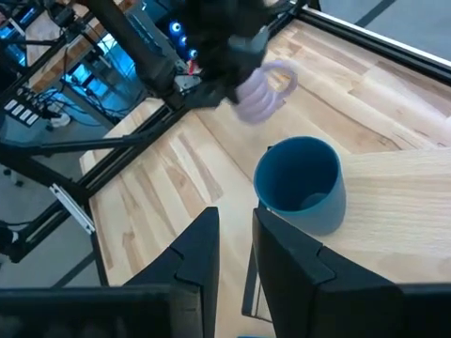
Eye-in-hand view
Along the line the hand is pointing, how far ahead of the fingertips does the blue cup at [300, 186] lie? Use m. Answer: 0.222 metres.
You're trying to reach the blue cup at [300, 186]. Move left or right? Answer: Right.
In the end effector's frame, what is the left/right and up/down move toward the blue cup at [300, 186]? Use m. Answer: 0.087 metres to the right / 0.085 metres down.
